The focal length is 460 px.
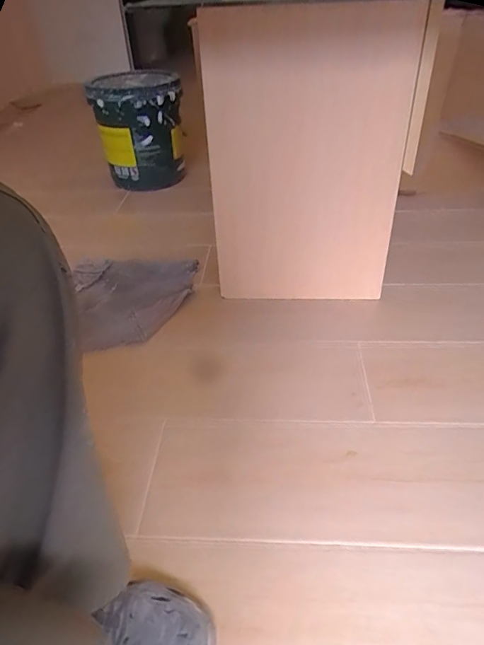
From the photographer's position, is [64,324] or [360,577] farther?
[360,577]

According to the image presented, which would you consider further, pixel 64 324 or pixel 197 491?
pixel 197 491

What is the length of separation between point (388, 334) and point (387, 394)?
162mm

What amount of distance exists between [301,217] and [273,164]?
0.138m

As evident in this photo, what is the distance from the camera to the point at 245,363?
0.917 m

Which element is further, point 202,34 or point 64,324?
point 202,34

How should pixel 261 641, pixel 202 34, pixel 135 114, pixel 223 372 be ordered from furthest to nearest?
pixel 135 114, pixel 223 372, pixel 202 34, pixel 261 641

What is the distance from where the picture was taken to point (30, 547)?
399 mm

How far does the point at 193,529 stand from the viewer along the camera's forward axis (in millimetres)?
620

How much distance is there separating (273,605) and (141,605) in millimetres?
159

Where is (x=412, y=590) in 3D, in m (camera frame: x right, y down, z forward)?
(0.204, 0.320, 0.550)

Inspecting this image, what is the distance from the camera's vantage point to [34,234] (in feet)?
0.902

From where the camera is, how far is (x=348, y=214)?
978mm

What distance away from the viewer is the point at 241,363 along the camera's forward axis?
0.917 m

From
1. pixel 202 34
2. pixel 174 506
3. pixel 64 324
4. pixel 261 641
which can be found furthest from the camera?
pixel 202 34

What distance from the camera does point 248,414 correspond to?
79.4 cm

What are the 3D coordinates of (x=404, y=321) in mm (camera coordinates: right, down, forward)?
(331, -2, 939)

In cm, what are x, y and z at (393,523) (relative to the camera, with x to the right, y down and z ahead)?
(20.2, 26.9, 61.7)

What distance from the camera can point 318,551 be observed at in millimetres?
593

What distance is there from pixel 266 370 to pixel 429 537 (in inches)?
15.70

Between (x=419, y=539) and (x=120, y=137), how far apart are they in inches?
55.29

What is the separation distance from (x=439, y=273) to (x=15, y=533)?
111.3 cm

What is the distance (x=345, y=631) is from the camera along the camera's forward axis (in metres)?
0.522
